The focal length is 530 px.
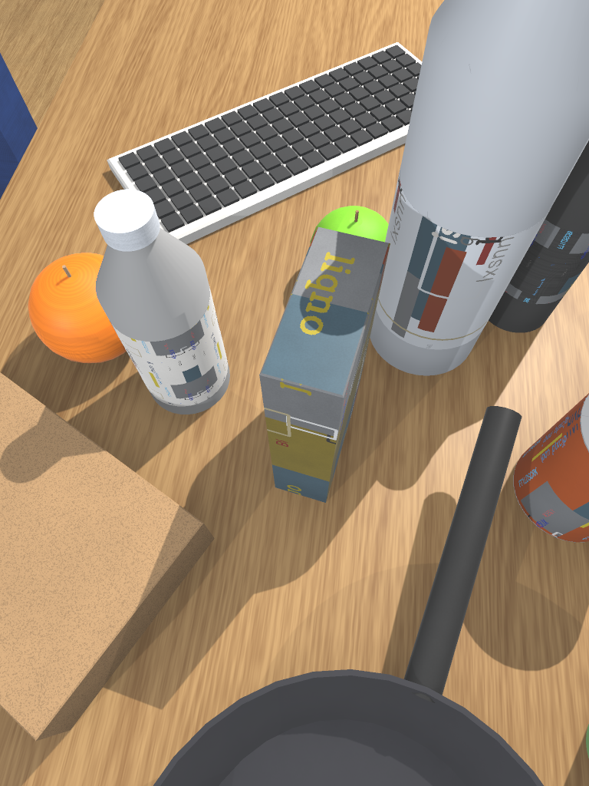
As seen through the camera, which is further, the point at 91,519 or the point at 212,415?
the point at 212,415

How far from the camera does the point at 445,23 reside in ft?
0.739

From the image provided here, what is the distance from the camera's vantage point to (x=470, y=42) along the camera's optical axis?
215mm

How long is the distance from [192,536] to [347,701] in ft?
0.427

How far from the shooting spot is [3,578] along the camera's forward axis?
0.309 meters

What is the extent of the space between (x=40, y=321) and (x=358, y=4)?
0.582 meters

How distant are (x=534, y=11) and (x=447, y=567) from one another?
26.6cm

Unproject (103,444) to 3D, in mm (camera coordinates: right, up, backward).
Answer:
(-144, -38, -398)

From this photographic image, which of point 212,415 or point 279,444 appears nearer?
point 279,444

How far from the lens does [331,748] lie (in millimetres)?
307

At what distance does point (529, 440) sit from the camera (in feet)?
1.300

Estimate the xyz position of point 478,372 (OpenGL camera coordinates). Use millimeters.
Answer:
(148, 16, -423)

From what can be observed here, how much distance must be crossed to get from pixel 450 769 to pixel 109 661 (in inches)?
8.12

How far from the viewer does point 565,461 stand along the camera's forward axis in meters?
0.304

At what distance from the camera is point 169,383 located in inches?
14.24

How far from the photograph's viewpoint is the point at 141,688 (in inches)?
12.79

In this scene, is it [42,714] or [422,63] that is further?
[42,714]
